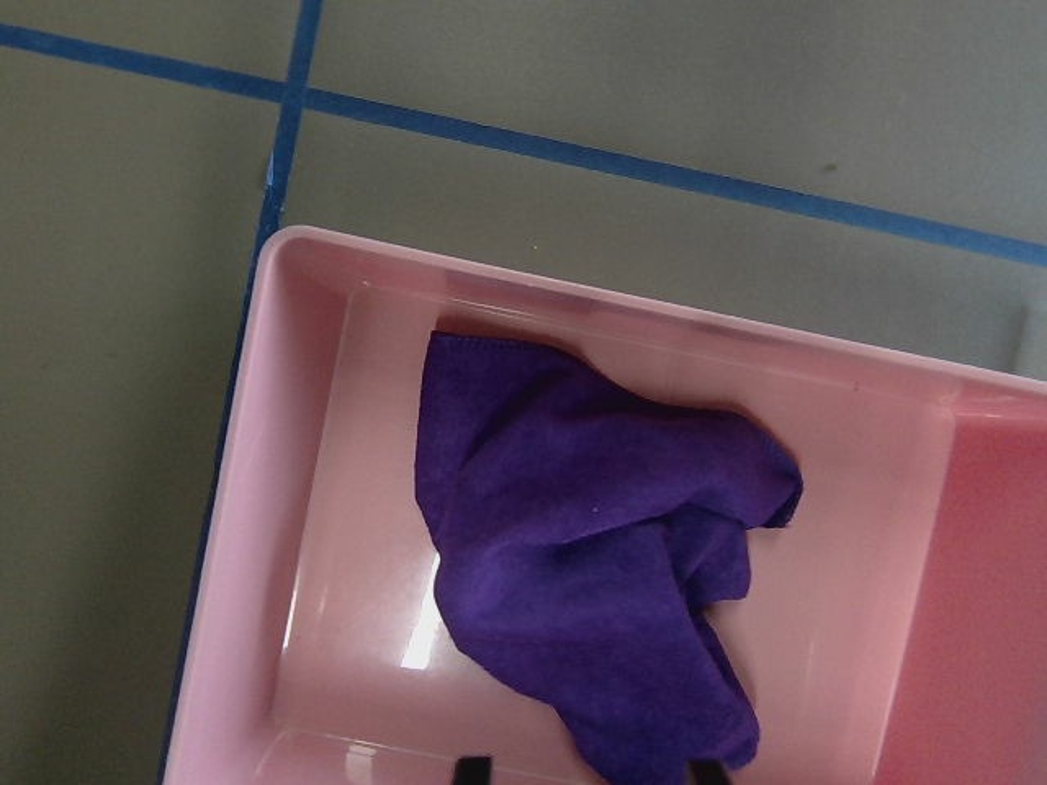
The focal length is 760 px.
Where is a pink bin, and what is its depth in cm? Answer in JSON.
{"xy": [269, 493], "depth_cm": 31.2}
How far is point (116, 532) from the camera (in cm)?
37.4
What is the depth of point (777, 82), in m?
0.369
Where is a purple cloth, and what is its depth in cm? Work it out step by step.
Position in the image: (588, 542)
Endpoints: (562, 719), (620, 386)
Apparent span = sqrt((620 - 562)**2 + (719 - 386)**2) = 338 px
Physical span ~ 15.9 cm
Distance from the camera = focal length * physical span / apparent span = 760 * 15.9 / 338 = 35.8 cm
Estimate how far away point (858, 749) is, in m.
0.380
